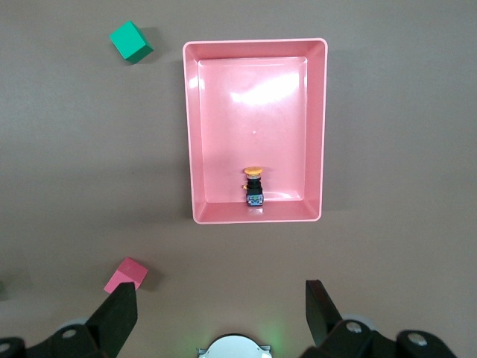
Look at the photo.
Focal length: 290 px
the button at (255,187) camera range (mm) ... 610
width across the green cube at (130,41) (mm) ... 55
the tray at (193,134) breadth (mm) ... 248
